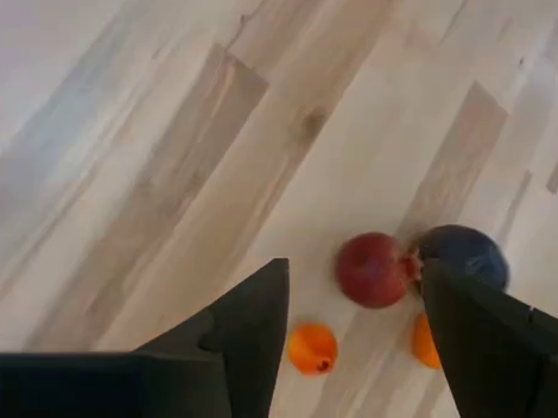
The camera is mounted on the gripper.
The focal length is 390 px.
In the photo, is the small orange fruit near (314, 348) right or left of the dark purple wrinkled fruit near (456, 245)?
left
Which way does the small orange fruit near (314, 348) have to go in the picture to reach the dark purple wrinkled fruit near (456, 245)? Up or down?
up
